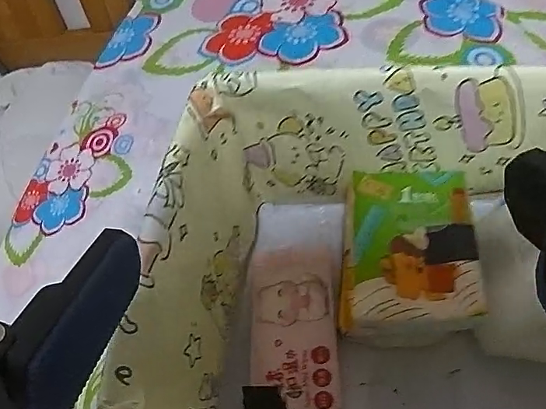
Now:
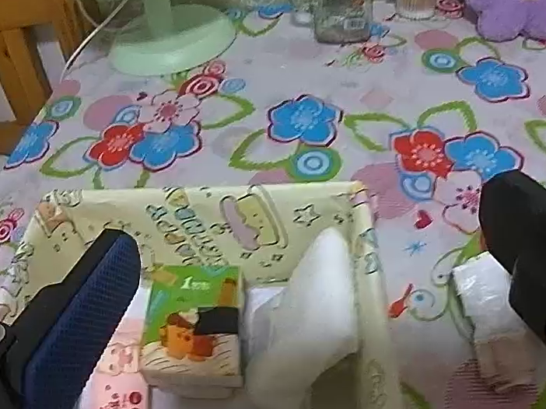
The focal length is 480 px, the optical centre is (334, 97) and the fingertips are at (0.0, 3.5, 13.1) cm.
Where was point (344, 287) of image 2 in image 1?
out of view
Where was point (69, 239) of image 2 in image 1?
[229, 142]
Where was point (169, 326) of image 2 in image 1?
[394, 255]
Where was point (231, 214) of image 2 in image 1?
[467, 104]
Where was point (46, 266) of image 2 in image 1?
[200, 182]
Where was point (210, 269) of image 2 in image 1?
[426, 177]
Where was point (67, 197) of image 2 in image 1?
[233, 83]
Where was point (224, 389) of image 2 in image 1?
[444, 334]
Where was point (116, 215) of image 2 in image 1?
[303, 106]
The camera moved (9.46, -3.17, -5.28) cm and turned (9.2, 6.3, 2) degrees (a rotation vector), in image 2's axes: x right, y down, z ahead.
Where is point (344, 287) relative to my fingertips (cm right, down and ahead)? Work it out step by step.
Match in image 1: out of view, so can't triangulate
Estimated depth ~ 21.6 cm
Right of the camera ~ 0.5 cm
Down from the camera ~ 9.0 cm
Offset = (right, down, depth) - fingertips = (0.5, 9.0, 21.6) - (0.0, 3.5, 13.1) = (0.5, 5.5, 8.5) cm
Between the fingers? no
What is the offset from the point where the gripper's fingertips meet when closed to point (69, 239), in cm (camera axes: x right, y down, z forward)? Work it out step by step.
Match in image 1: (229, 142)
Lens distortion: too large to triangulate
Estimated depth ~ 25.7 cm
Right of the camera ~ -16.5 cm
Down from the camera ~ 8.8 cm
Offset = (right, down, depth) - fingertips = (-16.5, 8.8, 25.7) - (0.0, 3.5, 13.1) = (-16.5, 5.3, 12.6) cm
Between the fingers? no
